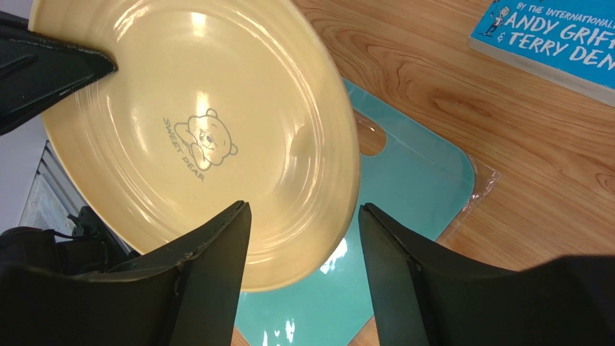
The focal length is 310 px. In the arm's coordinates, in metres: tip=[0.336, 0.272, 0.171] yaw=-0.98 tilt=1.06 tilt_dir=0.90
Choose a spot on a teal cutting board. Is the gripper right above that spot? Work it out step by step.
Teal cutting board: at (314, 313)
Going straight down, the gripper lands at: (312, 207)
Error right in the picture ≈ -0.076 m
Error up in the picture ≈ -0.110 m
Picture right, in the arm's axes = (cos(yaw), sin(yaw)) = (cos(-0.98), sin(-0.98)) = (0.557, -0.830)
Picture up, in the arm's axes = (-sin(yaw), cos(yaw)) = (0.830, 0.557)
Move = error right × picture right + error up × picture up = -0.076 × (0.557, -0.830) + (-0.110) × (0.830, 0.557) = (-0.134, 0.002) m
New position = tip + move = (0.336, 0.272) + (-0.134, 0.002) = (0.202, 0.274) m
Distance to move = √((-0.134)² + 0.002²) = 0.134 m
Lined up (within 0.02 m)? 0.134 ≥ 0.02, so no
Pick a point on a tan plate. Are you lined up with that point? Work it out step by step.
Tan plate: at (214, 126)
Going straight down, the gripper lands at: (312, 207)
Error right in the picture ≈ -0.054 m
Error up in the picture ≈ 0.046 m
Picture right, in the arm's axes = (cos(yaw), sin(yaw)) = (cos(-0.98), sin(-0.98)) = (0.557, -0.830)
Picture up, in the arm's axes = (-sin(yaw), cos(yaw)) = (0.830, 0.557)
Move = error right × picture right + error up × picture up = -0.054 × (0.557, -0.830) + 0.046 × (0.830, 0.557) = (0.008, 0.070) m
New position = tip + move = (0.336, 0.272) + (0.008, 0.070) = (0.344, 0.342) m
Distance to move = √(0.008² + 0.070²) = 0.070 m
Lined up (within 0.02 m)? 0.070 ≥ 0.02, so no
